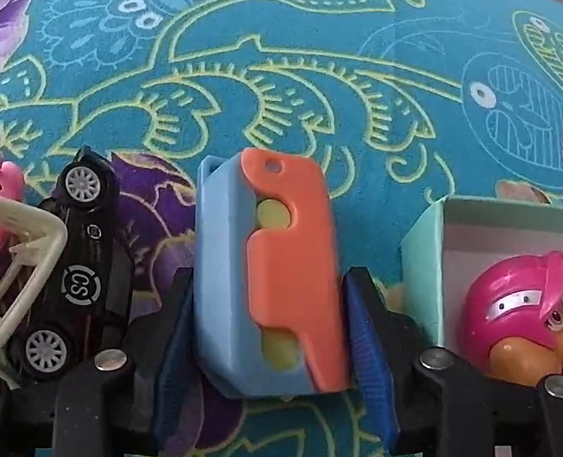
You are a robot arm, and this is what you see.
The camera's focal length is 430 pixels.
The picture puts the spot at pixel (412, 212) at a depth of 0.147 m.
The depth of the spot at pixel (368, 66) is 0.170 m.
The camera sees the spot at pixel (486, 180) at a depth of 0.159 m.
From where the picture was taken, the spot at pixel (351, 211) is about 0.144 m away.
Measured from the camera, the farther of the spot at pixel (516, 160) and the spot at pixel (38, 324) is the spot at pixel (516, 160).
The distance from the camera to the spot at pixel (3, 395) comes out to 0.065 m.
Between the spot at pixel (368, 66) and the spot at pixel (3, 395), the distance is 0.172 m.
